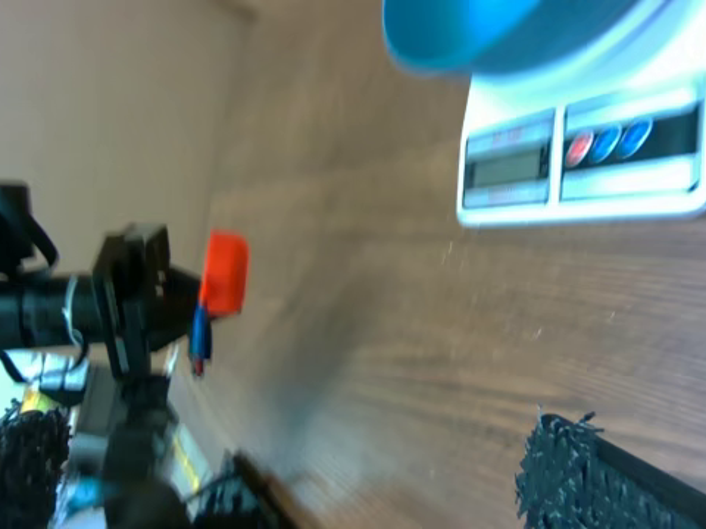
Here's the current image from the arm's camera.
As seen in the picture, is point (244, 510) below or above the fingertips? In the picture, point (244, 510) is below the fingertips.
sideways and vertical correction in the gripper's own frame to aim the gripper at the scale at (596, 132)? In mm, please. Move 157 millimeters to the right and 29 millimeters up.
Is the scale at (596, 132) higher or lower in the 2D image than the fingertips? In the 2D image, the scale at (596, 132) appears higher than the fingertips.
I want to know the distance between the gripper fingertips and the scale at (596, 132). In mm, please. Around 247 millimeters, I'd say.
